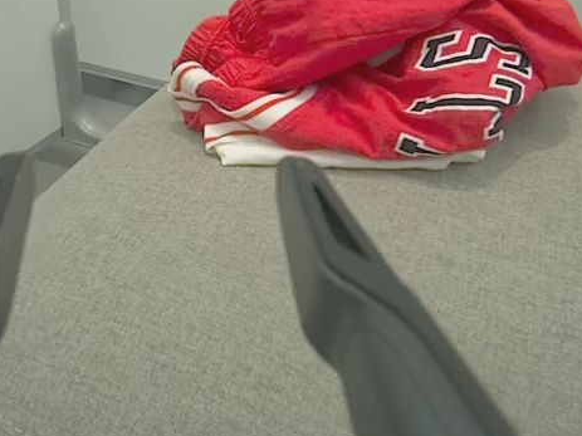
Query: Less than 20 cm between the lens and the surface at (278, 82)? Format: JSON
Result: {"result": false}
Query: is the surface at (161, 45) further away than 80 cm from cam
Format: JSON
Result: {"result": true}
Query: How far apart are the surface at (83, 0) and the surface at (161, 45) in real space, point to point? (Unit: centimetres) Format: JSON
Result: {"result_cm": 16.5}
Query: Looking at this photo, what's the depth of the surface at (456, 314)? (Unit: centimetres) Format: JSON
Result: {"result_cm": 29.1}
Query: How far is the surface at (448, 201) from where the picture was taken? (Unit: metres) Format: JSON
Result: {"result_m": 0.345}
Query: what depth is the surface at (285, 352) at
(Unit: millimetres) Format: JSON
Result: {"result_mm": 269}
